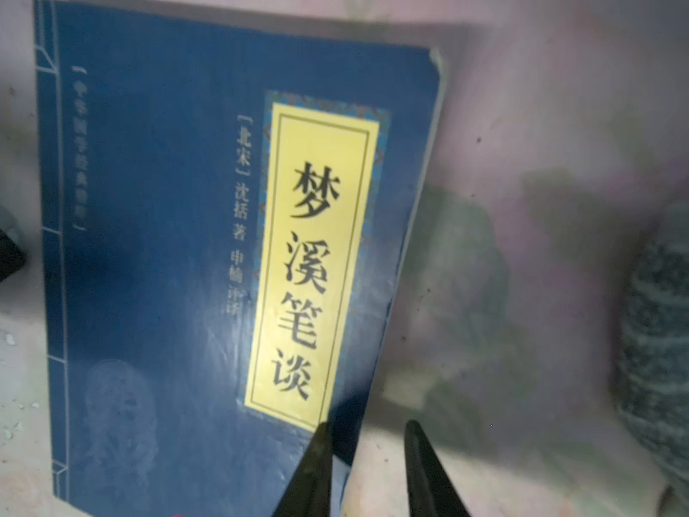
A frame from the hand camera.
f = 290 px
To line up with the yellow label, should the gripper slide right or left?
left
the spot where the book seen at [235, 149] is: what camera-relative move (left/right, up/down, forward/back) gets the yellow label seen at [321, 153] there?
left 2.7 centimetres; up 0.3 centimetres; forward 0.6 centimetres
